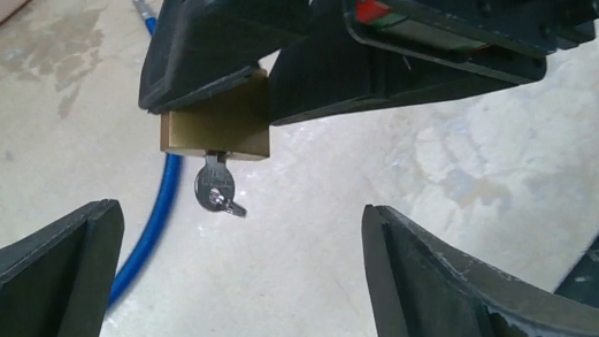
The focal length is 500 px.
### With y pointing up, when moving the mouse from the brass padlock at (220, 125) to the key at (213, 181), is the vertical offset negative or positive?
negative

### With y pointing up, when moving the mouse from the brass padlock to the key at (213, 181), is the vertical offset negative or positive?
negative

